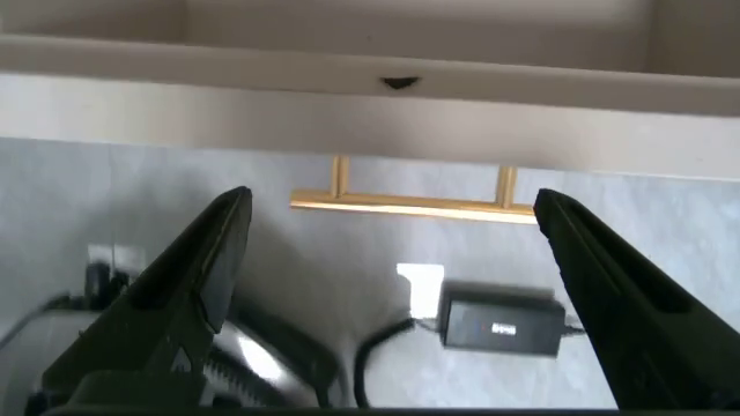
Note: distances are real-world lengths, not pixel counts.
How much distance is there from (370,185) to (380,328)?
0.895ft

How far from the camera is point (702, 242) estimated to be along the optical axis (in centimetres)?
66.2

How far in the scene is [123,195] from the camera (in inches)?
26.34

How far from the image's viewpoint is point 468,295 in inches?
26.51

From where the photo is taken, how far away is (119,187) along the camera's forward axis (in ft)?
2.19

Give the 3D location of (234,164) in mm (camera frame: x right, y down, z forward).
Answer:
(-236, -77, 659)

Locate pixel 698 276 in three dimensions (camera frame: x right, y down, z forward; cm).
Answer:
(60.3, 12.5, 67.3)

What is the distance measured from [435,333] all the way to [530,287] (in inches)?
7.60

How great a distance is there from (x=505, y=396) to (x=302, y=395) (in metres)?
0.46

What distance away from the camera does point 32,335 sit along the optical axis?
0.45 m

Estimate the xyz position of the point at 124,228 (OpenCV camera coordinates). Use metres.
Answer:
(-0.443, 0.037, 0.676)

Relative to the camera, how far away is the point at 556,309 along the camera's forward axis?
65.3 centimetres

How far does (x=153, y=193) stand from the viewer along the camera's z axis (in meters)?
0.67

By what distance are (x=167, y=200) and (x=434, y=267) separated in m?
0.49

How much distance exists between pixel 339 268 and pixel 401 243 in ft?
0.40

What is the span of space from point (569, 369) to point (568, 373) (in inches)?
0.42

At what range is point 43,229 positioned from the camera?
67.8cm

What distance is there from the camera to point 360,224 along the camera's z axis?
0.67 meters
